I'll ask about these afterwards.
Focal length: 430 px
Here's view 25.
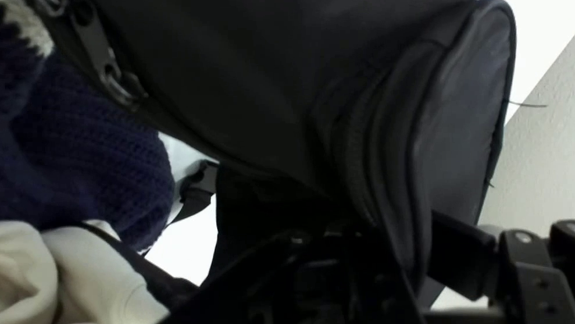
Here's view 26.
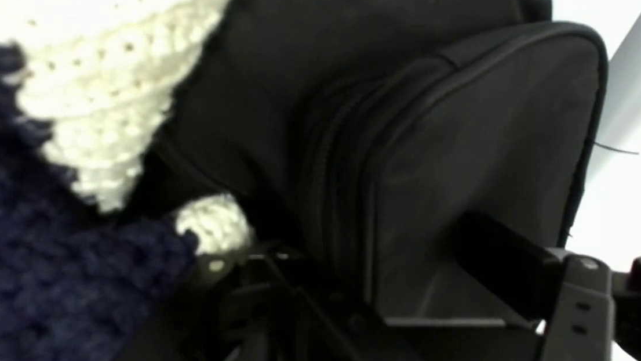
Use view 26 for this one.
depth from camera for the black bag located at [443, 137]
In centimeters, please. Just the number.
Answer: 12.7
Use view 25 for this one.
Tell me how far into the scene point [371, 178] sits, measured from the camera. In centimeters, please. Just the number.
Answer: 12.0
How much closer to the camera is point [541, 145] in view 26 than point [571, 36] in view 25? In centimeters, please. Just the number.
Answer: 49.9
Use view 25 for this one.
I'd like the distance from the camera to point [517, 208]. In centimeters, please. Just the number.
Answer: 89.7
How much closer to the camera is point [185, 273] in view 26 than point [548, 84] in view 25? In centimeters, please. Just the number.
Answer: 65.3
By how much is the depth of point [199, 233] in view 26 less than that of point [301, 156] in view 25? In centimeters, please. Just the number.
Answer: 2.2
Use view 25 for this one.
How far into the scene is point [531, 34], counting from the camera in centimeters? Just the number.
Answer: 59.3
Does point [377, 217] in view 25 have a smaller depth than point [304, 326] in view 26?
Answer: no
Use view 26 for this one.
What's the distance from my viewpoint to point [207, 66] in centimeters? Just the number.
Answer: 11.6
